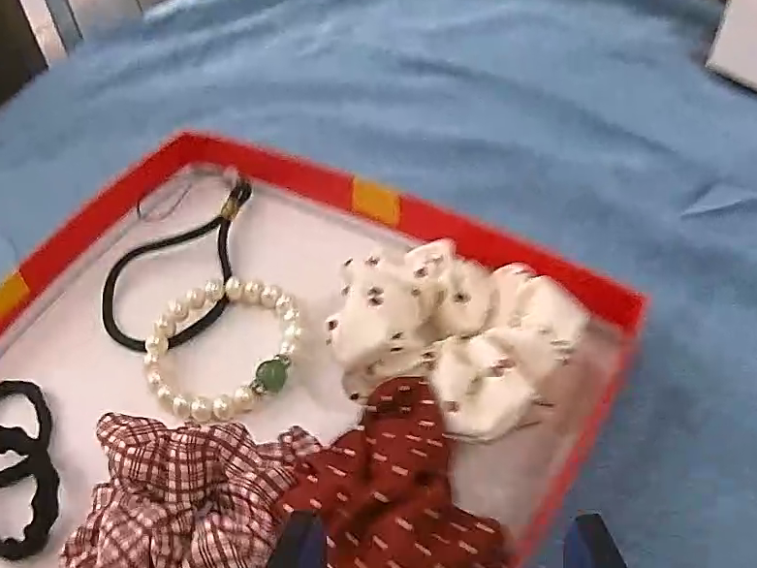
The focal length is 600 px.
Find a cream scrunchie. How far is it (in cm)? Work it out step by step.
Pixel: (483, 334)
Opposite edges: (342, 290), (550, 376)
Span in pixels = sqrt((550 - 342)^2 + (376 - 290)^2) = 225 px
Actual span ≈ 7.2 cm
Distance = focal length * actual span / span in pixels = 600 * 7.2 / 225 = 19.2 cm
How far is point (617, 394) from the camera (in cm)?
21.9
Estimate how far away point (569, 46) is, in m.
0.367
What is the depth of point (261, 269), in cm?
25.4
